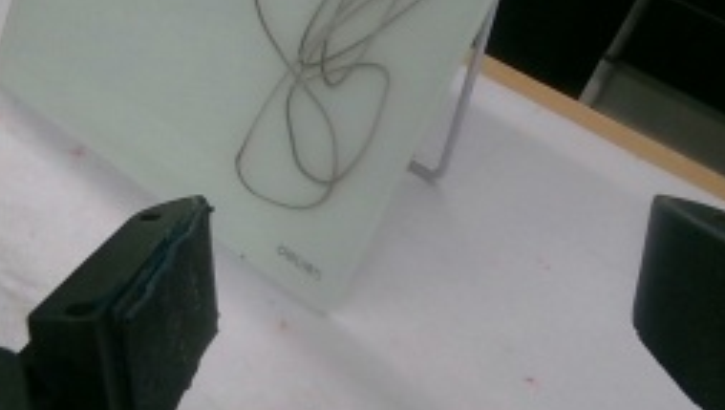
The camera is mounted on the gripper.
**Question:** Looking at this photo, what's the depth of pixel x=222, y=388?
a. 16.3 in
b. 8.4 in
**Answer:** b

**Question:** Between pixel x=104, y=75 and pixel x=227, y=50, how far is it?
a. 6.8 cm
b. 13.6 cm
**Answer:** a

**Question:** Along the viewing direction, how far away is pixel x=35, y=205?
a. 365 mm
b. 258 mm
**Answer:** b

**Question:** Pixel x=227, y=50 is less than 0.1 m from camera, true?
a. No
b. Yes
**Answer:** a

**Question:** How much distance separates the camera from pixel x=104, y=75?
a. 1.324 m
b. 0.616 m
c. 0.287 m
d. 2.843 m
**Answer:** c

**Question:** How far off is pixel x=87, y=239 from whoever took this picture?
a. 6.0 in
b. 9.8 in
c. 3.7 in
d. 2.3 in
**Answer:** b

